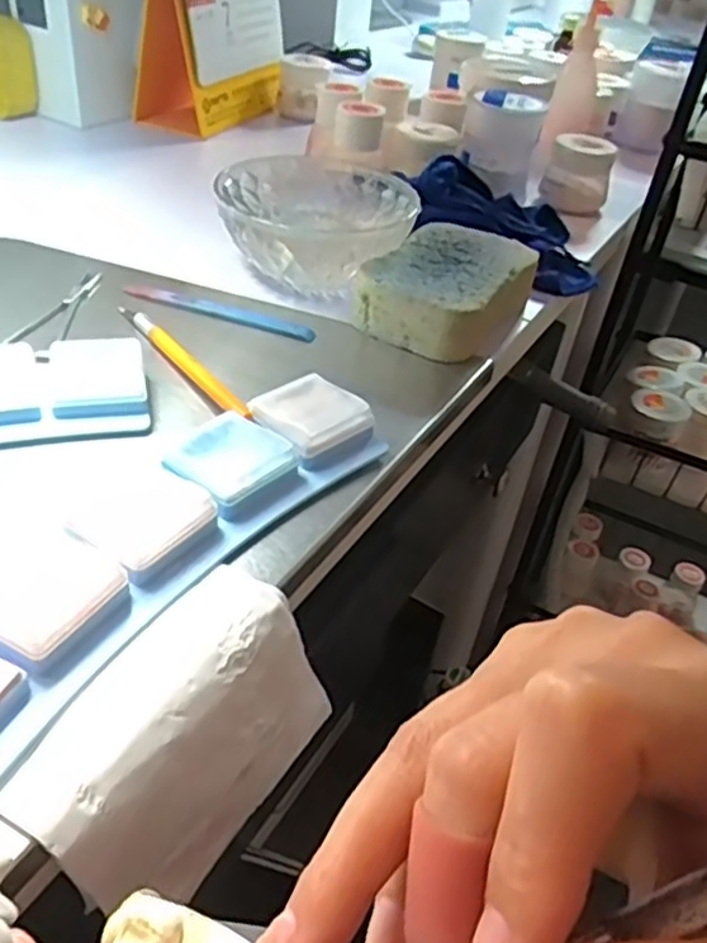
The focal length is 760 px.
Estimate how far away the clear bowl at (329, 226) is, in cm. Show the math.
Edges: (213, 189), (414, 227)
Physical size: about 12.8 cm
Size in the image = sqrt((414 - 213)^2 + (227 - 189)^2) = 205 px
Distance from the camera = focal length * physical size / size in the image = 760 * 12.8 / 205 = 47.5 cm
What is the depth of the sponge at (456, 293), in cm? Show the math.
Edges: (352, 293), (530, 293)
Physical size: about 10.5 cm
Size in the image = 530 - 352 = 178 px
Distance from the camera = focal length * physical size / size in the image = 760 * 10.5 / 178 = 44.8 cm
